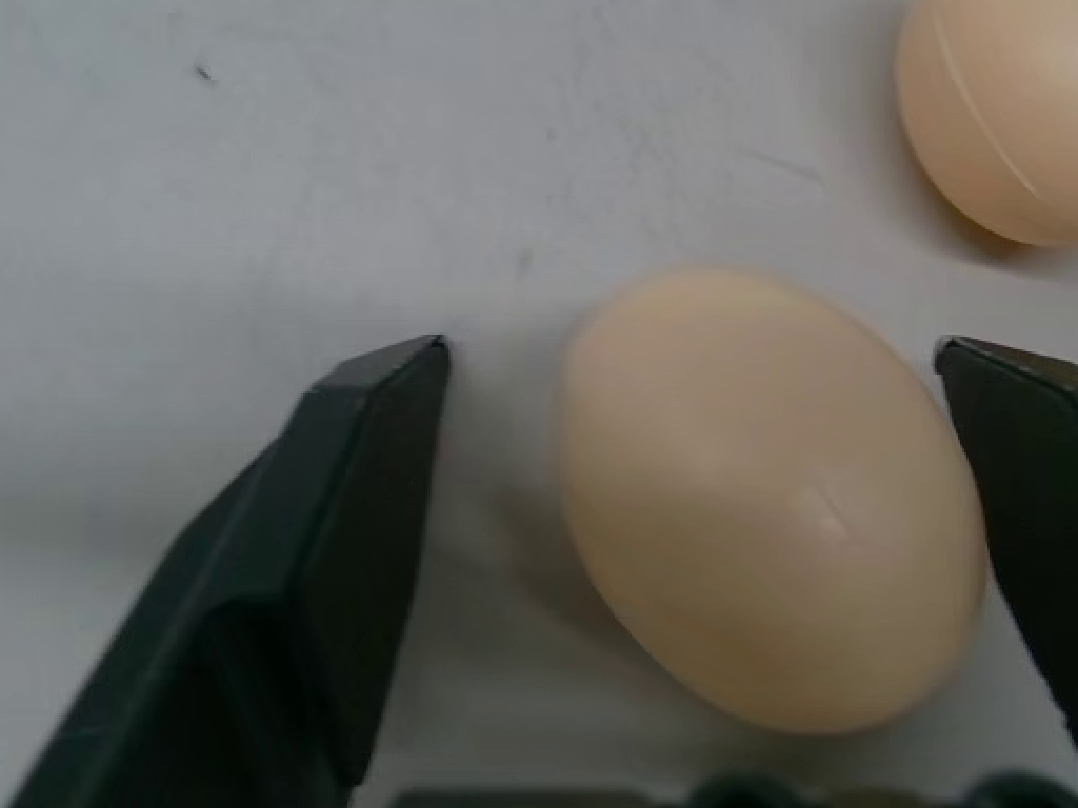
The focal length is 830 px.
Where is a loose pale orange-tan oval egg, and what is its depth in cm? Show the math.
Pixel: (771, 495)
Edges: (589, 319), (946, 676)
Span in pixels = √((946 - 589)² + (676 - 319)²) = 505 px
Physical span ≈ 4.8 cm
Depth = focal length × physical span / span in pixels = 830 × 4.8 / 505 = 7.9 cm
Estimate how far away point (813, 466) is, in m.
0.074
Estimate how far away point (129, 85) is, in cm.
10.8
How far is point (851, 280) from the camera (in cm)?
11.7
